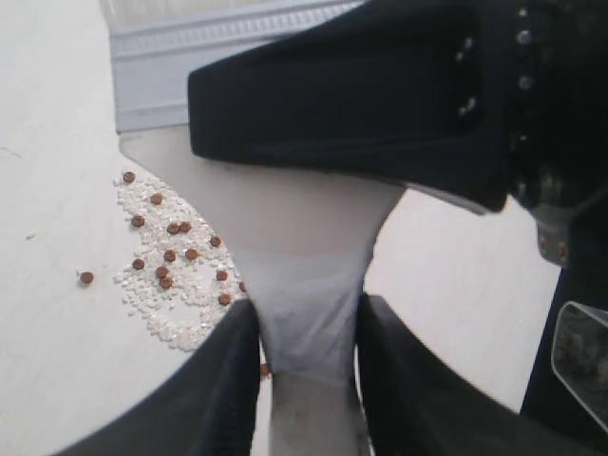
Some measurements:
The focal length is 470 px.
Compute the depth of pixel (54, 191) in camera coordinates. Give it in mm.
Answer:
approx. 302 mm
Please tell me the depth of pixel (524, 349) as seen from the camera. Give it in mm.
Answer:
approx. 378 mm
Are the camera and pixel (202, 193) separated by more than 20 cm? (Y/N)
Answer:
N
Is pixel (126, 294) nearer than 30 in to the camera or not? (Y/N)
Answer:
Y
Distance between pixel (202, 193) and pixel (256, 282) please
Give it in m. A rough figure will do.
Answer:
approx. 0.02 m
